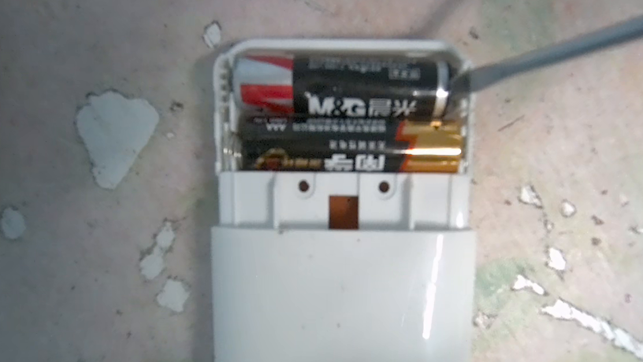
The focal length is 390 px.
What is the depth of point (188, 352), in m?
0.095
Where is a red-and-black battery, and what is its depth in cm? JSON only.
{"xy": [308, 84], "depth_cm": 8.3}
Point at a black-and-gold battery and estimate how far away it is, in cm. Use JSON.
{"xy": [312, 144], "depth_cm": 8.5}
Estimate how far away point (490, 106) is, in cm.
9.1
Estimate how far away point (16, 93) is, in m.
0.090
